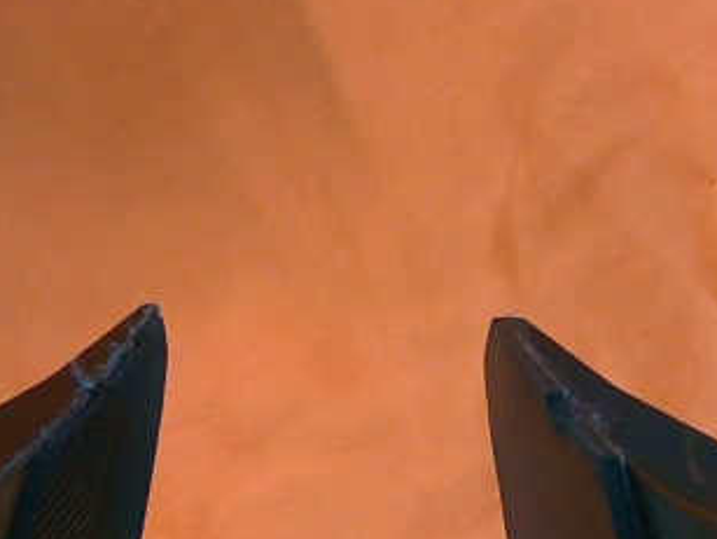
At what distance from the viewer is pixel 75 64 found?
0.181 metres

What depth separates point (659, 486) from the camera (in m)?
0.080

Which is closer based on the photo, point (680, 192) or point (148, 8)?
point (148, 8)

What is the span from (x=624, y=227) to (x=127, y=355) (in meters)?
0.148

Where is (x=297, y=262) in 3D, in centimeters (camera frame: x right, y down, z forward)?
(-1.4, -0.2, 21.5)

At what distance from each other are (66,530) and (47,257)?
0.379 ft

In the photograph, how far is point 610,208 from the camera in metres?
0.227

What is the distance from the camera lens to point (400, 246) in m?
0.219

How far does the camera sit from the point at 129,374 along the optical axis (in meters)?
0.121

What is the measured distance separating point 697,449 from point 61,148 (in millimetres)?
143

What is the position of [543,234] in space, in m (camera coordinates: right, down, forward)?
(0.045, -0.009, 0.227)

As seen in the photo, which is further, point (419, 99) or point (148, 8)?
point (419, 99)

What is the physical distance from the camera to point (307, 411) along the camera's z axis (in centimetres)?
23.6

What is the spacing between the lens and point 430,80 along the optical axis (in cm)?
20.1

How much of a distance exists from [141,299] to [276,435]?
53mm

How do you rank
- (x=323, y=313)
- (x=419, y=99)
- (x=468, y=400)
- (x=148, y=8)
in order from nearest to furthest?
(x=148, y=8)
(x=419, y=99)
(x=323, y=313)
(x=468, y=400)

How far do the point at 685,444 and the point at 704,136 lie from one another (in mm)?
151

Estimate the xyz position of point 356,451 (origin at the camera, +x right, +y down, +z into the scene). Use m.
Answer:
(-0.001, 0.048, 0.247)

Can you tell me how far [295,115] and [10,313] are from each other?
77mm

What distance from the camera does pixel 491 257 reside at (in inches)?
8.92

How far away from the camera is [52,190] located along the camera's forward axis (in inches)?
7.56

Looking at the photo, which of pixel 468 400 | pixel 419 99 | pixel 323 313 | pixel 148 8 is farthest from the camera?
pixel 468 400

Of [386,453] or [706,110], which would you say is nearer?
[706,110]
